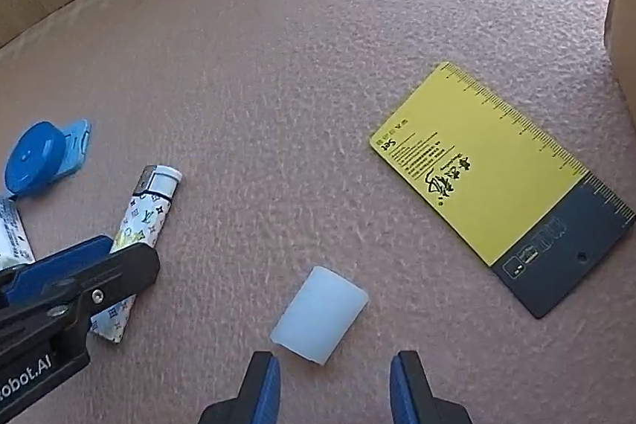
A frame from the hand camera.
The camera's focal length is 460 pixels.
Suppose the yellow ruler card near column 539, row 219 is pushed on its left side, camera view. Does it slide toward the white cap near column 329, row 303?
no

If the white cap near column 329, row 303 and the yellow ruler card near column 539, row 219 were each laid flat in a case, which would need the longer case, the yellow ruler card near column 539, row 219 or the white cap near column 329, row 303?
the yellow ruler card

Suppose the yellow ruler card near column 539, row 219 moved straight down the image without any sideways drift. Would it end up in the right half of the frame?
yes

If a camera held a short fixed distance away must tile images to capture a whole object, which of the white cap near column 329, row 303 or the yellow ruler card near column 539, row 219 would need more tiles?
the yellow ruler card

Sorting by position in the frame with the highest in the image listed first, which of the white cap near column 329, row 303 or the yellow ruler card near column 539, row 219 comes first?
the yellow ruler card

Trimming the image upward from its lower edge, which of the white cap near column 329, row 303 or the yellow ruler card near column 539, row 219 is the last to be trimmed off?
the yellow ruler card

